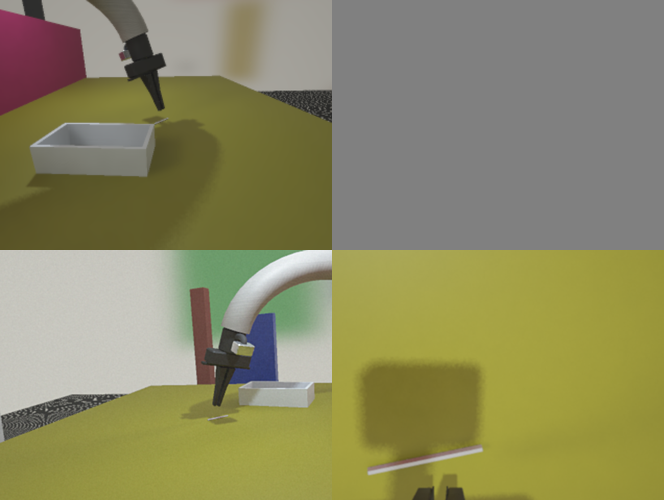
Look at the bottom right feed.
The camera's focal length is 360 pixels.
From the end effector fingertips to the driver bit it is 3 cm.
